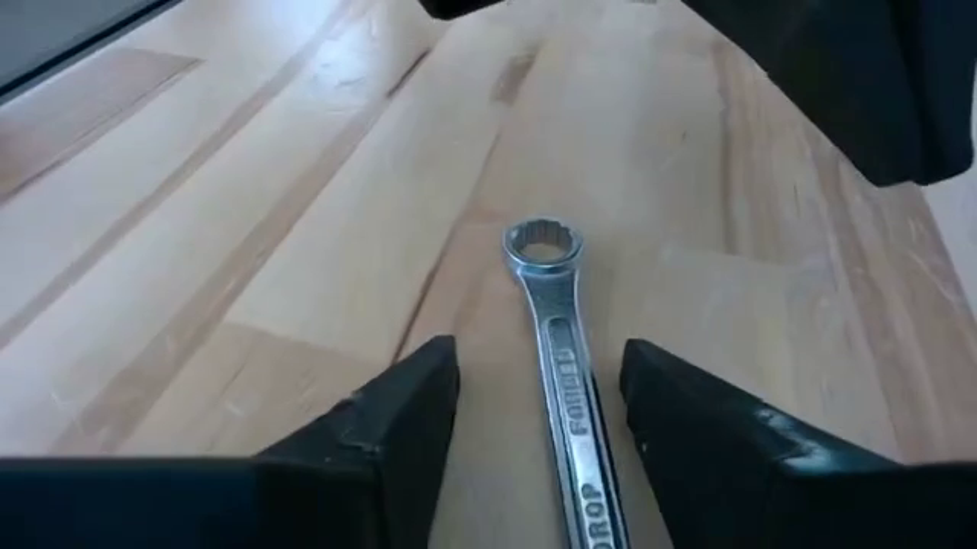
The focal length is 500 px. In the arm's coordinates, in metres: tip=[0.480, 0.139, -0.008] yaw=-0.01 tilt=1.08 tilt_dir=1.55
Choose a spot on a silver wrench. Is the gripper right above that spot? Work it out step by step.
Silver wrench: at (562, 382)
Going straight down, the gripper lands at: (540, 361)
Gap right in the picture ≈ 0.003 m
Gap up in the picture ≈ -0.009 m
Picture right, in the arm's axes = (cos(yaw), sin(yaw)) = (cos(-0.01), sin(-0.01)) = (1.000, -0.010)
Picture up, in the arm's axes = (-sin(yaw), cos(yaw)) = (0.010, 1.000)
Move = gap right * picture right + gap up * picture up = 0.003 * (1.000, -0.010) + (-0.009) * (0.010, 1.000) = (0.003, -0.009) m
Goal = tip + move = (0.480, 0.139) + (0.003, -0.009) = (0.483, 0.130) m
Length of the move = sqrt(0.003^2 + (-0.009)^2) = 0.009 m
Lined up (within 0.02 m)? 0.009 < 0.02, so yes
